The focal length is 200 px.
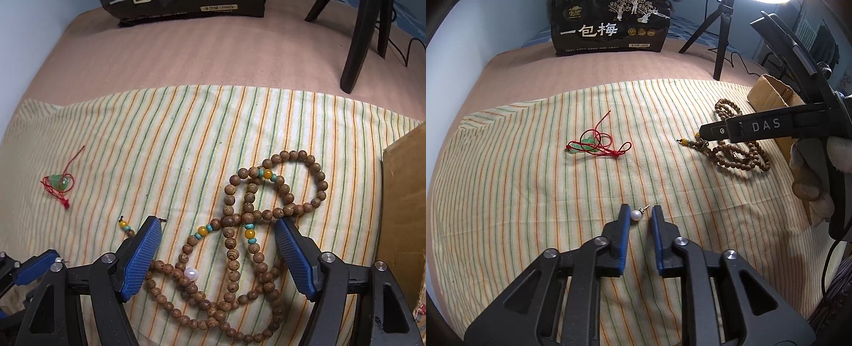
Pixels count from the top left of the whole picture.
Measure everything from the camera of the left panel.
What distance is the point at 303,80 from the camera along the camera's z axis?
142mm

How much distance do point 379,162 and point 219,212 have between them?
127mm

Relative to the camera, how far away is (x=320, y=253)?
74 millimetres

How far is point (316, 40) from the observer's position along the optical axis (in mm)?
160

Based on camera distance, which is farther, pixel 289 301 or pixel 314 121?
pixel 314 121

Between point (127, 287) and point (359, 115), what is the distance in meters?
0.19

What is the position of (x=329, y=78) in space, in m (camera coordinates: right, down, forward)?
(0.107, -0.086, 0.141)

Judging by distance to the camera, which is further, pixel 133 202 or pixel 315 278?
pixel 133 202

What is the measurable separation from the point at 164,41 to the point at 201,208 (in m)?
0.19

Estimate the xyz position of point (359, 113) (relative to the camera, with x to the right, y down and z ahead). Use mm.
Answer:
(120, -48, 121)

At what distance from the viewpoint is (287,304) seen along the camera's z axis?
94mm

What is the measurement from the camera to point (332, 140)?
120 mm

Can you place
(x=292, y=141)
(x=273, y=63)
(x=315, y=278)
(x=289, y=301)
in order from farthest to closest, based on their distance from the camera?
(x=273, y=63) → (x=292, y=141) → (x=289, y=301) → (x=315, y=278)

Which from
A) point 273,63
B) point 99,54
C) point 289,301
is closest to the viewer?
point 289,301

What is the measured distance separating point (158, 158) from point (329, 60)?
188 millimetres

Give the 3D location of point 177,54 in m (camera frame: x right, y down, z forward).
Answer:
(-0.038, -0.121, 0.173)

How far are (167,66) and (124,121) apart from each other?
0.07m

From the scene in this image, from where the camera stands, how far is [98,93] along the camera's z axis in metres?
0.17

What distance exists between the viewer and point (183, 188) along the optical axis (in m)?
0.13

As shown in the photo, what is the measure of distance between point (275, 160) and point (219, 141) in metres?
0.04

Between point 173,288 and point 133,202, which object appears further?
point 133,202

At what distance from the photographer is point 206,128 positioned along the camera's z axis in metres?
0.14

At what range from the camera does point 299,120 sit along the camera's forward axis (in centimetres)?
12.8
